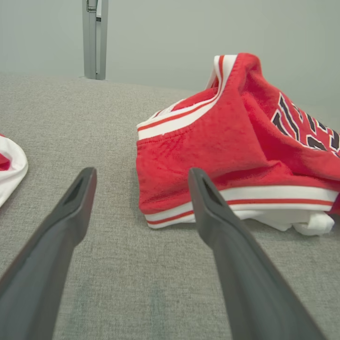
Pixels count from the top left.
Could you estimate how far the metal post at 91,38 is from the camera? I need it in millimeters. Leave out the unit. 571
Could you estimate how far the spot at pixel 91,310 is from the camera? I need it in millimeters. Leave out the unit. 135
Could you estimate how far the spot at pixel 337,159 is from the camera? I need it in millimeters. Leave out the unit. 185
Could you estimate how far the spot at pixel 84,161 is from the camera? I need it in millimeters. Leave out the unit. 209
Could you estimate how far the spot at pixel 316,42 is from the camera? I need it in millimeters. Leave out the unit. 638
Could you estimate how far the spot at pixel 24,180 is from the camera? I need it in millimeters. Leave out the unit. 180
